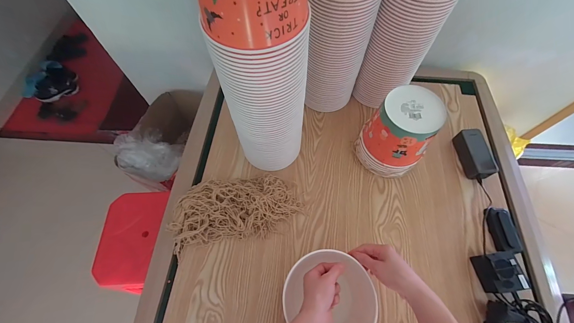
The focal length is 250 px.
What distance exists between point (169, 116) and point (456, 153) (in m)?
1.116

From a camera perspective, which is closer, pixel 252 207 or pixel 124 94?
pixel 252 207

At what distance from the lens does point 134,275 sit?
807 mm

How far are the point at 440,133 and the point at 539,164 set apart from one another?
1.434 meters

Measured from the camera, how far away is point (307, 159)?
2.304 ft

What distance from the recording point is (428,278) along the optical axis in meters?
0.569

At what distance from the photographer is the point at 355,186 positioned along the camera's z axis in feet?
2.183

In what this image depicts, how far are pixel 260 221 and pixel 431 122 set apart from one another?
44.3cm

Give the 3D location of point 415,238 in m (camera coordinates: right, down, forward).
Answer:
(0.313, 0.187, 0.607)

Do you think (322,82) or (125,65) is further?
(125,65)

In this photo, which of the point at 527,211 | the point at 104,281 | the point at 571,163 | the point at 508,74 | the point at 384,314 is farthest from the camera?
the point at 571,163

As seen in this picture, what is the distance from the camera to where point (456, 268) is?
57.8 cm

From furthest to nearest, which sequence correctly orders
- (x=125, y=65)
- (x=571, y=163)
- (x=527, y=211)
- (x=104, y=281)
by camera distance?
(x=571, y=163) → (x=125, y=65) → (x=104, y=281) → (x=527, y=211)

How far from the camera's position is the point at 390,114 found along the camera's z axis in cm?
53.1

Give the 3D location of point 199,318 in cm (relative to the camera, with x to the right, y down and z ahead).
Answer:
(-19.0, 34.1, 53.9)

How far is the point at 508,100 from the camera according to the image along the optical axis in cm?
128.4

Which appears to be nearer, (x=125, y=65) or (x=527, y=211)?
(x=527, y=211)

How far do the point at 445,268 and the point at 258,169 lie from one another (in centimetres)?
51.1

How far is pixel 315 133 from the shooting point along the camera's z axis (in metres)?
0.737

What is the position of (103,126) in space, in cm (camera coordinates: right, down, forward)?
(-118.9, -22.8, 160.8)

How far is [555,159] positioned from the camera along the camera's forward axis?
157.7cm

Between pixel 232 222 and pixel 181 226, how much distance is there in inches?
4.62

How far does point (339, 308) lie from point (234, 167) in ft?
1.407
